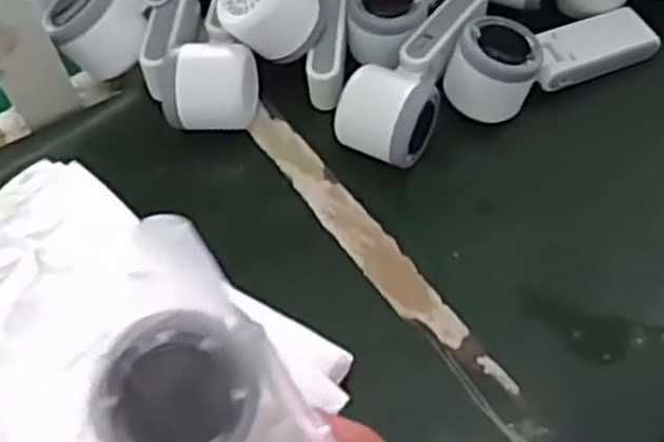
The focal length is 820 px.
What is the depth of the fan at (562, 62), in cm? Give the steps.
Edges: (445, 98), (637, 12)
Physical span ≈ 14.9 cm
Span in the image = √((637 - 445)² + (98 - 12)²) = 210 px
Depth = focal length · physical span / span in the image = 820 · 14.9 / 210 = 58.2 cm
